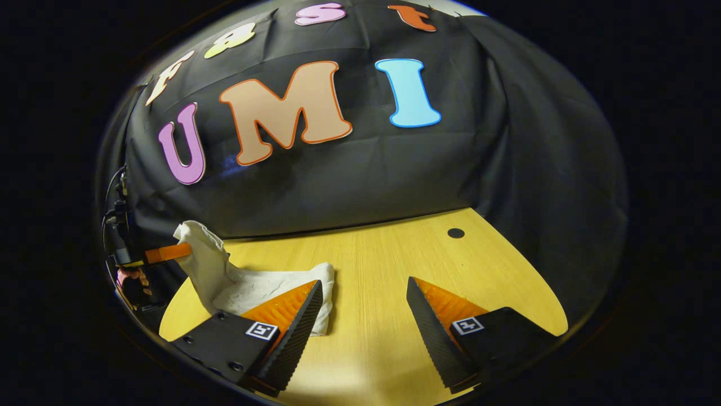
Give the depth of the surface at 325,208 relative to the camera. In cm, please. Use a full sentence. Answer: Measured from the camera, the surface at 325,208 is 59.4cm away.
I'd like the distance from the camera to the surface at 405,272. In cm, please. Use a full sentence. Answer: Looking through the camera, the surface at 405,272 is about 43.4cm away.
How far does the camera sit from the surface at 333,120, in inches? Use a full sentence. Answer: Relative to the camera, the surface at 333,120 sits at a depth of 18.0in.
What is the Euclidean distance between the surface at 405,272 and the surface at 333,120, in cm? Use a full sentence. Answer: In the real scene, the surface at 405,272 and the surface at 333,120 are separated by 51.3cm, point to point.
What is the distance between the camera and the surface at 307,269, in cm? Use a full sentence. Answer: The range from the camera to the surface at 307,269 is 49.6cm.
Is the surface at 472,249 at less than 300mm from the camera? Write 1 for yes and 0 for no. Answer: 0
